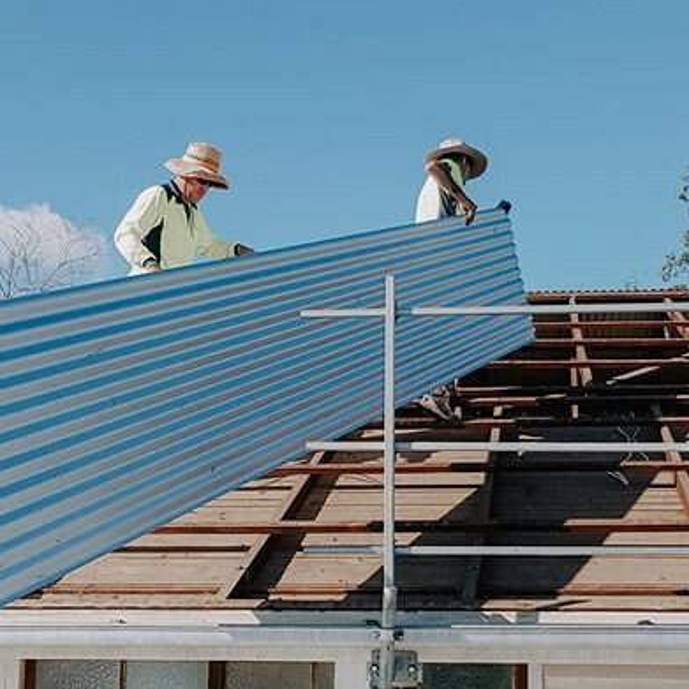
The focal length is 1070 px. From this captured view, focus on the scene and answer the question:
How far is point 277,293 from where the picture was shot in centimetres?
462

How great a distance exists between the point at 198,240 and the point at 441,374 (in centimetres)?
147

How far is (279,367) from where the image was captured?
14.5 ft

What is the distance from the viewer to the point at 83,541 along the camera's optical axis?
312 cm

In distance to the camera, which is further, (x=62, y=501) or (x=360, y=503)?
(x=360, y=503)

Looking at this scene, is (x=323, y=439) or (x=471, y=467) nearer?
(x=323, y=439)

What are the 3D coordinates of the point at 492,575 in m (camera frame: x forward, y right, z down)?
(4.99, 0.70, 1.09)

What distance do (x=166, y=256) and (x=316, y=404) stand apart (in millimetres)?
1504

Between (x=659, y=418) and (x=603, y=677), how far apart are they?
7.17ft

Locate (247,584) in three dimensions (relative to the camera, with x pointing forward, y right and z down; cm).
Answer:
(496, -45, 111)

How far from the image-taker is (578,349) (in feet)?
26.4

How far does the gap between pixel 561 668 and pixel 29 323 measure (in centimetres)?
320

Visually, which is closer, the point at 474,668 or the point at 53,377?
the point at 53,377

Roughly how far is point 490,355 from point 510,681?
6.32 feet

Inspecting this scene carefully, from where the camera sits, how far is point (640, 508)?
5.59 meters

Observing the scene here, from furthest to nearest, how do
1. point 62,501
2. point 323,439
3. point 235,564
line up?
point 235,564
point 323,439
point 62,501

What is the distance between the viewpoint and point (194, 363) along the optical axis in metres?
3.90

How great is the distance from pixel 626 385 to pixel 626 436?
1.10m

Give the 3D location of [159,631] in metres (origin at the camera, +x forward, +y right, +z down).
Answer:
(4.48, -0.77, 1.20)

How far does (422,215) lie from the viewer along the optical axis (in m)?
7.01

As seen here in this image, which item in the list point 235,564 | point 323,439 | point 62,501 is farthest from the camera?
point 235,564

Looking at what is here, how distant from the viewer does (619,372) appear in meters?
7.90

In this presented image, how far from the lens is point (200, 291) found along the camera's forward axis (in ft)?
13.3
